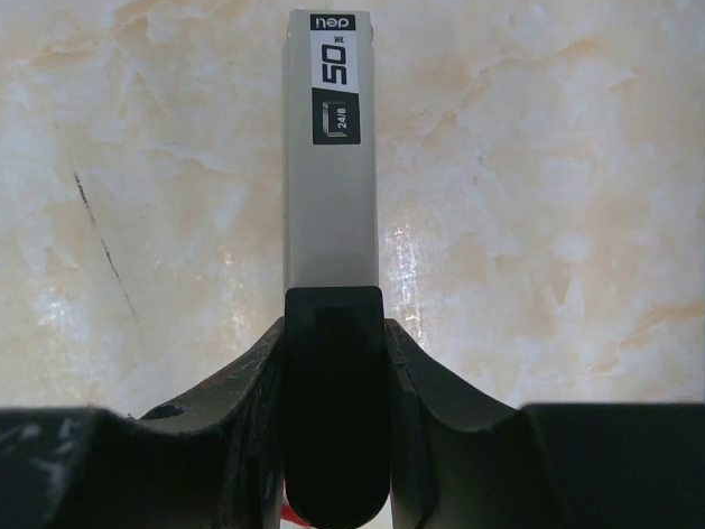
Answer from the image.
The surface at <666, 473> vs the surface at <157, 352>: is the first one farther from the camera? Nope
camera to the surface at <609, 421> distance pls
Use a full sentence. The surface at <609, 421> lies at roughly 3.4 cm from the camera.
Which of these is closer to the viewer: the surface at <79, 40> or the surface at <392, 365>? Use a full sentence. Of the surface at <79, 40> and the surface at <392, 365>, nearest the camera position is the surface at <392, 365>.
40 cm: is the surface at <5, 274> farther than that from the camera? Nope
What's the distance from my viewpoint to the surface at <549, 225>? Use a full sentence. Seen from the camera, the surface at <549, 225> lies at a depth of 19.6 cm.
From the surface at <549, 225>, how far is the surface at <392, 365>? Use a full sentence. The actual distance between the surface at <549, 225> and the surface at <392, 365> is close to 12.7 cm.
